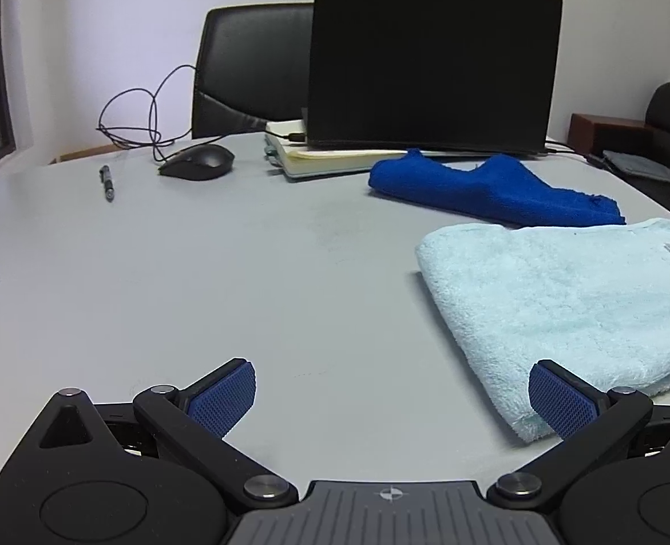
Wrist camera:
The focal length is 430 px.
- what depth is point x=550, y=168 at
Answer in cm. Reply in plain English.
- Around 48.8 centimeters.
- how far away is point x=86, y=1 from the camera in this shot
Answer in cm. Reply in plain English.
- Somewhere near 128.9 centimeters.
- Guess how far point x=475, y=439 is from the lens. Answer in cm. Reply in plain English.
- Close to 18.1 centimeters.
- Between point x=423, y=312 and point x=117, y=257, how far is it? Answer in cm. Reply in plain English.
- Approximately 25.9 centimeters.
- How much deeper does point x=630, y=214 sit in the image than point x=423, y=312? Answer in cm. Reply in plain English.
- Point x=630, y=214 sits 11.0 centimeters further back.
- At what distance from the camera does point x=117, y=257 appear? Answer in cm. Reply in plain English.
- Maybe 34.0 centimeters.
